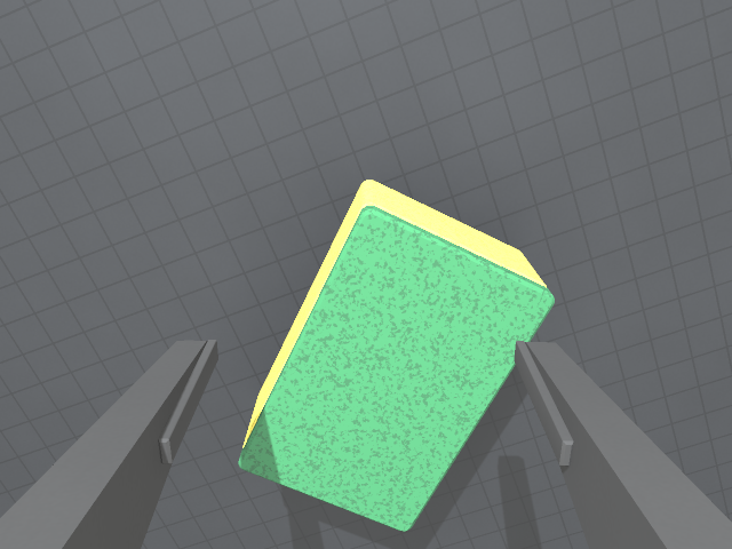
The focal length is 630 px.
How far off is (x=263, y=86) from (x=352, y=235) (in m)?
0.058

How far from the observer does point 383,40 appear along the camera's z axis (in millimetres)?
181

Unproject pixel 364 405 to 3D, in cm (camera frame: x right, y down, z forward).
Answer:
(0.0, 3.7, 17.8)

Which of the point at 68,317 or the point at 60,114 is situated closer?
the point at 60,114

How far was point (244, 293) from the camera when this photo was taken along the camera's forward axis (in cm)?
20.8

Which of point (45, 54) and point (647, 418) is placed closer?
point (45, 54)

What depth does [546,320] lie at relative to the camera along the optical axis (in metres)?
0.212

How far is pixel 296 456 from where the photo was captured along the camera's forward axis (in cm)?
18.4

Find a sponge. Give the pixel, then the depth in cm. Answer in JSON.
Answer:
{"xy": [392, 358], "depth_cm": 17.3}

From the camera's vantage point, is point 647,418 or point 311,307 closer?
point 311,307

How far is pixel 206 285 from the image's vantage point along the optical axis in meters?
0.207

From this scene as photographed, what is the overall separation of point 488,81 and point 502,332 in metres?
0.073

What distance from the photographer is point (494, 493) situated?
0.776 feet

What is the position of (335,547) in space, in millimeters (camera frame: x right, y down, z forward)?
(-12, 105, 245)

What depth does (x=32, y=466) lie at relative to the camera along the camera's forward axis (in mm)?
232

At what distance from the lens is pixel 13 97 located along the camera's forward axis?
187 millimetres

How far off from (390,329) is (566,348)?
7.7 cm

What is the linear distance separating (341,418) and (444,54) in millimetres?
108
